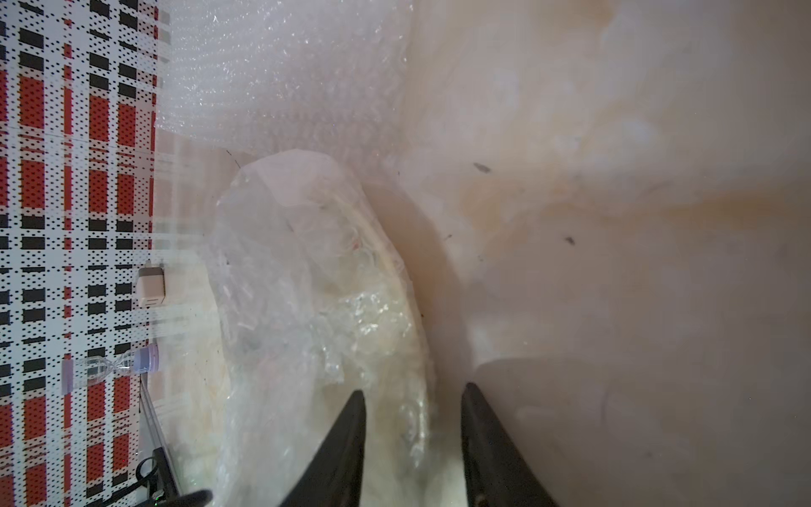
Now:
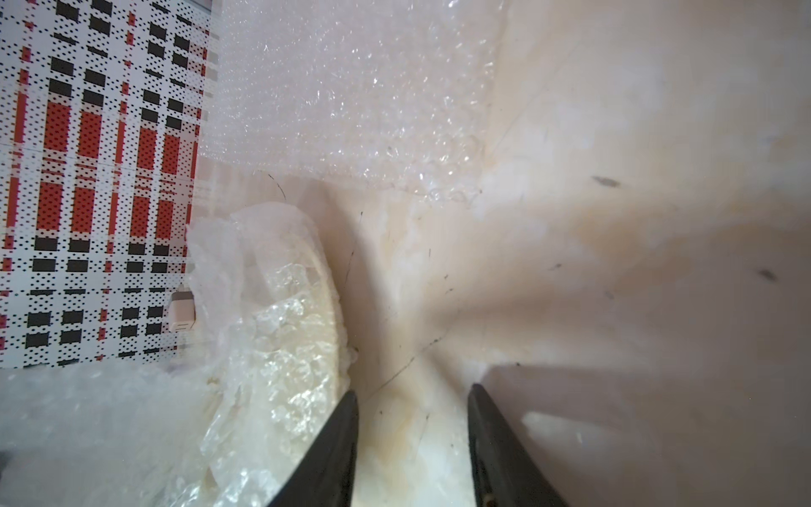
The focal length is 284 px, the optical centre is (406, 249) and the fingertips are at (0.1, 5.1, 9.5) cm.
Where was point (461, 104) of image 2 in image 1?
[383, 93]
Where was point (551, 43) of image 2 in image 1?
[449, 46]
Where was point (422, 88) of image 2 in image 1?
[352, 76]
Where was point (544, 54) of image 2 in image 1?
[444, 55]
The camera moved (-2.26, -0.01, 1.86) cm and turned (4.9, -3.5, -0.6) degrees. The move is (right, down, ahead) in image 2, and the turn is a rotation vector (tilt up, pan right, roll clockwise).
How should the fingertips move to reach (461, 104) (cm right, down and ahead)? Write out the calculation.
Match in image 1: (383, 93)
Lens distortion: small
Without the rotation = (383, 93) rotated by (-4.9, 3.5, 0.6) degrees = (402, 124)
Shift in x = 402 - 461 = -59 px
Pixels from centre = 402 - 406 = -4 px
Depth = (focal length × move right - pixels from centre × move ahead) / shift = (284 × (-2.26) - (-4) × 1.86) / (-59) = (-641.84 - (-7.44)) / (-59) = -634.4 / (-59) = 10.8 cm
Right of the camera ≈ 2.1 cm
Down from the camera ≈ -5.1 cm
From the fingertips = (right, down, depth) - fingertips = (2.1, -5.1, 10.8) - (0.1, 5.1, 9.5) = (2.0, -10.2, 1.3) cm
If I closed now, would that point be between the fingertips? no
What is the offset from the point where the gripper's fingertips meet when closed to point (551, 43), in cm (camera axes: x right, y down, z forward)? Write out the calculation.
Match in image 1: (449, 46)
Lens distortion: small
Without the rotation = (449, 46) rotated by (-4.9, 3.5, 0.6) degrees = (466, 79)
Shift in x = 466 - 551 = -85 px
Pixels from centre = 466 - 406 = 60 px
Depth = (focal length × move right - pixels from centre × move ahead) / shift = (284 × (-2.26) - 60 × 1.86) / (-85) = (-641.84 - 111.6) / (-85) = -753.44 / (-85) = 8.9 cm
Right of the camera ≈ 4.5 cm
Down from the camera ≈ -6.0 cm
From the fingertips = (right, down, depth) - fingertips = (4.5, -6.0, 8.9) - (0.1, 5.1, 9.5) = (4.4, -11.1, -0.6) cm
If I closed now, would that point be between the fingertips? no
